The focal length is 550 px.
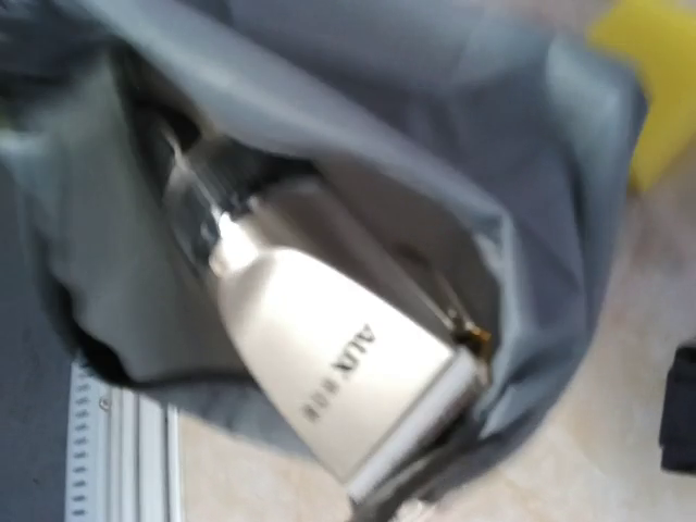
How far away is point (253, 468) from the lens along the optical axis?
0.315 metres

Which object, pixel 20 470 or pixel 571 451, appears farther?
pixel 20 470

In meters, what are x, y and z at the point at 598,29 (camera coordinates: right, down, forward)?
(0.132, -0.119, 0.258)

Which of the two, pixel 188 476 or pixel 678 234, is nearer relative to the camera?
pixel 678 234

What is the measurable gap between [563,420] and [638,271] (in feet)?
0.254

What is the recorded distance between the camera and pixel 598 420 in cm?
22.8

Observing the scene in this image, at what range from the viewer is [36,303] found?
0.513 meters

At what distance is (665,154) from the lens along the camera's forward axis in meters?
0.246

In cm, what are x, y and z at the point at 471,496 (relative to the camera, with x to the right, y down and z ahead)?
(6.1, 11.0, 24.6)

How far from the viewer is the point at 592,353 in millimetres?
240

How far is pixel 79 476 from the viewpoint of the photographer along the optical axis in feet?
1.275

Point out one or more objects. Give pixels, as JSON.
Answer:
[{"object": "pouch", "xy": [544, 163]}, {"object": "black-and-silver clipper", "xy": [327, 348]}, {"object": "yellow sponge", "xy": [647, 76]}]

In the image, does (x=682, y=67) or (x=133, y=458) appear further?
(x=133, y=458)

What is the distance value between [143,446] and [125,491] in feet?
0.115

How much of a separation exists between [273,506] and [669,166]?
27.8 cm

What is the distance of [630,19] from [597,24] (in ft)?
0.056

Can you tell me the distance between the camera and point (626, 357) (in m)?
0.231

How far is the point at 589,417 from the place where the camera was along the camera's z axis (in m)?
0.231
